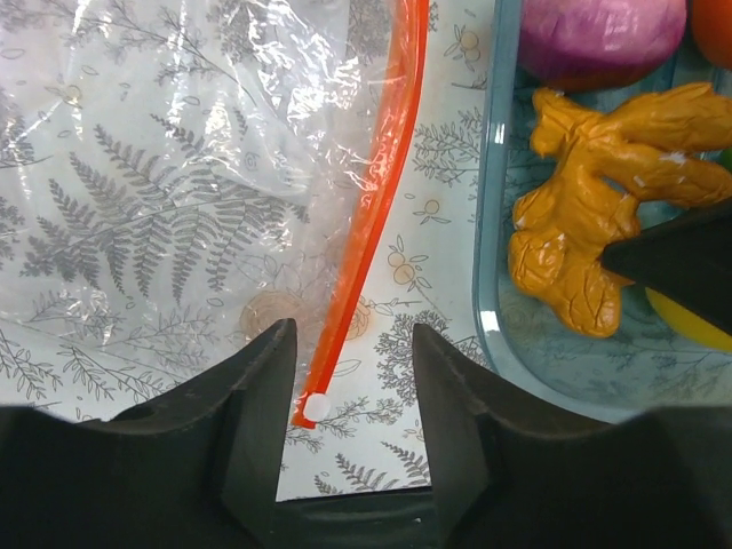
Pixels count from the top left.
(1) Please report the distance between the lens and the spot at pixel (370, 488).
Solution: 284mm
(2) What's the distance to the spot at pixel (329, 268) from the camera position?
Solution: 259mm
(3) Estimate the distance from the camera to the spot at pixel (244, 164).
Solution: 243mm
(4) Measure the spot at pixel (161, 109) to the spot at pixel (370, 488), straight line.
Solution: 254mm
(5) how far apart the spot at pixel (548, 164) and the spot at pixel (231, 360)
Solution: 230mm
(6) Which has the larger depth value, the spot at pixel (249, 501) or the spot at pixel (548, 164)?
Solution: the spot at pixel (548, 164)
